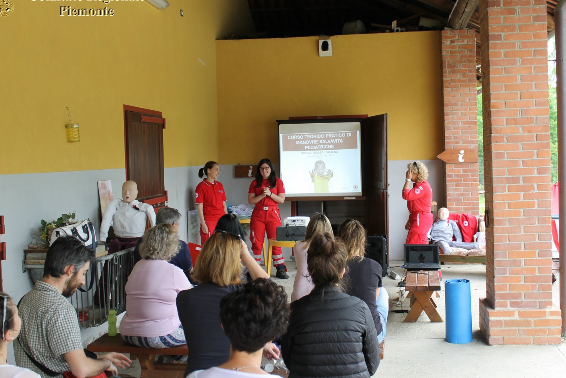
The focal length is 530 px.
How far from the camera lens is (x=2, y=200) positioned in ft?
12.5

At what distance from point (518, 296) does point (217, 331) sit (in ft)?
9.68

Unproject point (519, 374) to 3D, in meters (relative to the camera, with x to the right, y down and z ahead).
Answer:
(1.70, 1.34, 3.78)

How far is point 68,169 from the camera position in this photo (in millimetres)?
4682

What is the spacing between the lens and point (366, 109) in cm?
877

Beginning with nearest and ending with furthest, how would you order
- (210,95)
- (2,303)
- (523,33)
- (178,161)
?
(2,303)
(523,33)
(178,161)
(210,95)

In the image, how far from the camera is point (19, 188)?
4.02 meters

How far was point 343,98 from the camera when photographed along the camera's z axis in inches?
347

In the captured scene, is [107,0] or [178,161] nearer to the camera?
[107,0]

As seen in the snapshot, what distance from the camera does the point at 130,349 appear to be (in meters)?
3.07

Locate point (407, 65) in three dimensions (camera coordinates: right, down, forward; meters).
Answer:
(2.03, -2.02, 8.64)

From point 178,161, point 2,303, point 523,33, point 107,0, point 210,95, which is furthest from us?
point 210,95

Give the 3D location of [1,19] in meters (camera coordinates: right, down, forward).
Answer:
(-2.00, -1.20, 3.83)

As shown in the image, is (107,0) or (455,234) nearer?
(107,0)

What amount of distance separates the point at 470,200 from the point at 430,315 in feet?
12.3

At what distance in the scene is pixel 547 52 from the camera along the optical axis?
14.2 feet

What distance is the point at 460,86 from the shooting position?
8294mm

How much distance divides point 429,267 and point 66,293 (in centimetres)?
369

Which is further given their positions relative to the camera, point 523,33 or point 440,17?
point 440,17

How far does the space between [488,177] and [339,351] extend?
2.84 meters

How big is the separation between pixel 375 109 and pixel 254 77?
6.85 ft

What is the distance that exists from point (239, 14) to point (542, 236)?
25.8ft

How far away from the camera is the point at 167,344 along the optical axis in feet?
10.2
